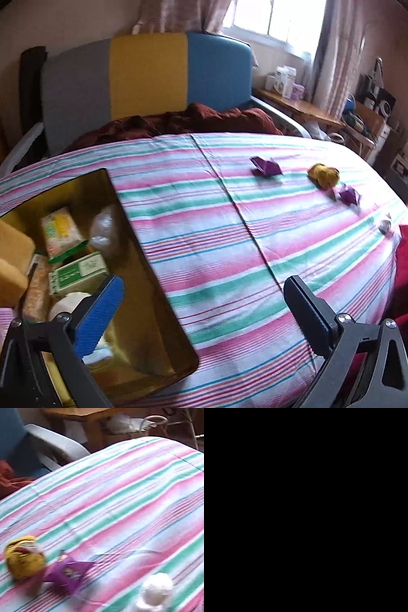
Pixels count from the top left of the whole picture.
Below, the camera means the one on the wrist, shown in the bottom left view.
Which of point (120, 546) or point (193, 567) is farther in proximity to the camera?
point (120, 546)

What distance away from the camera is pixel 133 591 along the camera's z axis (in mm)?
258

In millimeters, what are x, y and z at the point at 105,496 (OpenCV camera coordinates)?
(7, -26, 419)

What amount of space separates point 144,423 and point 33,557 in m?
0.96

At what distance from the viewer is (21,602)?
0.27m

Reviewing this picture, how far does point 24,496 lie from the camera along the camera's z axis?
1.556 feet

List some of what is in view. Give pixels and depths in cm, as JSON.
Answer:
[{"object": "yellow pouch", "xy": [23, 558], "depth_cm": 27.6}, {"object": "white wad", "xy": [152, 601], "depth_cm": 21.4}]

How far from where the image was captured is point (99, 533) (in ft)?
1.14

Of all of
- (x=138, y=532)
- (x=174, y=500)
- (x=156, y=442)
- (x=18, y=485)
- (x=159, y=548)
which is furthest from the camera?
(x=156, y=442)

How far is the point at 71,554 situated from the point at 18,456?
2.534 ft

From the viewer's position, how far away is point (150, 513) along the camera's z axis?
36.7cm

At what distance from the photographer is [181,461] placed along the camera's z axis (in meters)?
0.49

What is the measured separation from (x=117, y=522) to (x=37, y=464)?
762mm

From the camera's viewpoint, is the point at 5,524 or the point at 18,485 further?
the point at 18,485

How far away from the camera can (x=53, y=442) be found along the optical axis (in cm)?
72.0

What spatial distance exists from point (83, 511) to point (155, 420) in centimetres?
75.0

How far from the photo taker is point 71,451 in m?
0.65

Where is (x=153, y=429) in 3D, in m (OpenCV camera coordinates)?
(0.279, -0.446, 1.057)
